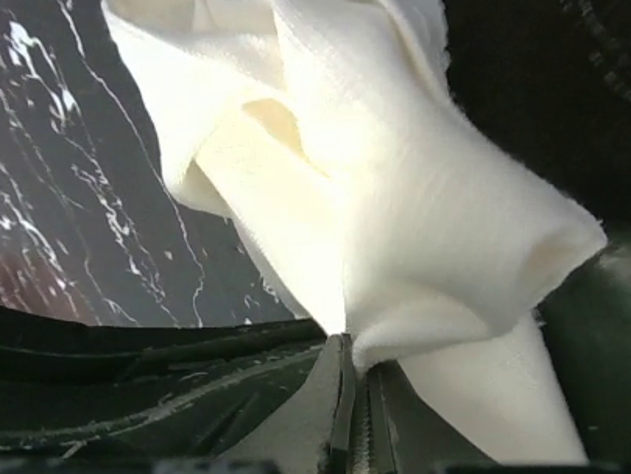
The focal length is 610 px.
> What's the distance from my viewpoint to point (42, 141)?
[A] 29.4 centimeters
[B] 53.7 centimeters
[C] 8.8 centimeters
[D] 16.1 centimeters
[A]
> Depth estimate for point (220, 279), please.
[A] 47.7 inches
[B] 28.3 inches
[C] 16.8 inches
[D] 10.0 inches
[D]
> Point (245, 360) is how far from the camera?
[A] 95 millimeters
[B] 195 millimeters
[B]
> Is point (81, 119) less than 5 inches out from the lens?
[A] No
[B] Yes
[A]
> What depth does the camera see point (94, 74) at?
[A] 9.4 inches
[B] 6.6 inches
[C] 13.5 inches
[A]
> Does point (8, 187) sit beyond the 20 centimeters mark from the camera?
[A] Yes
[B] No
[A]
